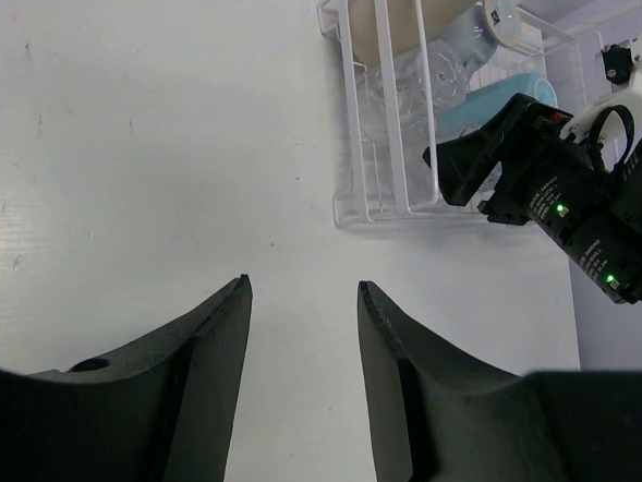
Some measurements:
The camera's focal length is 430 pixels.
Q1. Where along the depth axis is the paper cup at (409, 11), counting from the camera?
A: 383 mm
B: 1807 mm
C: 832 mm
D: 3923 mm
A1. A

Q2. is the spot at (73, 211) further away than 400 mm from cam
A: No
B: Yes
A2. A

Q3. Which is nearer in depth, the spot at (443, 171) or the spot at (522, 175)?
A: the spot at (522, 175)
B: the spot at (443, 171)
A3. A

